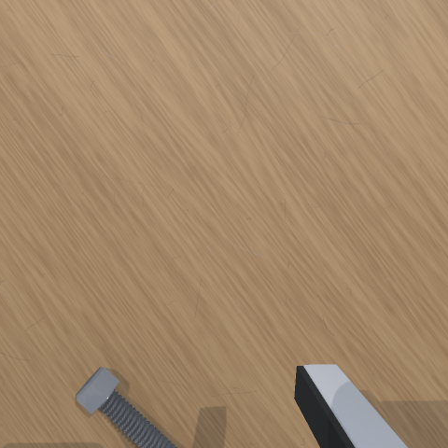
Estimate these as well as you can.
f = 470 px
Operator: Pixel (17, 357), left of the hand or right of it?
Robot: Left.
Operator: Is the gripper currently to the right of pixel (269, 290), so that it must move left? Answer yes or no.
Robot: No.
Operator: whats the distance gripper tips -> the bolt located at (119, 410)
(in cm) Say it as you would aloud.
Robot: Ten centimetres.
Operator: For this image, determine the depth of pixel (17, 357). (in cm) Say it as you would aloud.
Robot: Twenty-three centimetres.
